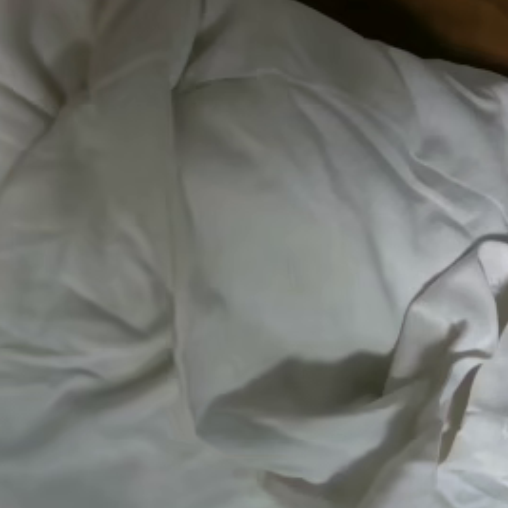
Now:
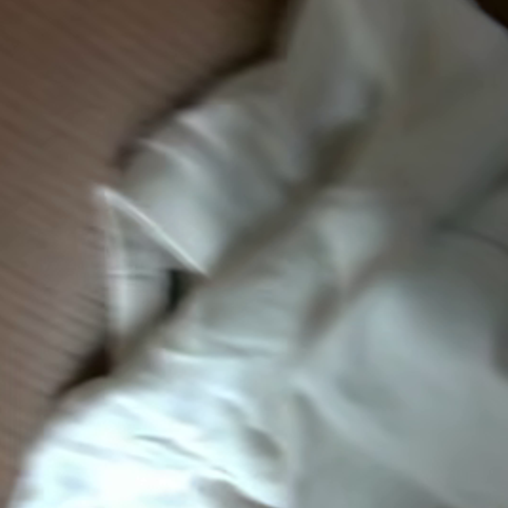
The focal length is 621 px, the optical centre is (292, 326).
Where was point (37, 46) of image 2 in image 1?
out of view
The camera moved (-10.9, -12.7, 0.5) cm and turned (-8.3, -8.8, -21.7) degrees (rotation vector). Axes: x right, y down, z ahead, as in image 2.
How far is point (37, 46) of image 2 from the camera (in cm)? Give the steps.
Match in image 1: out of view, so can't triangulate
Depth by eye ≈ 13.8 cm
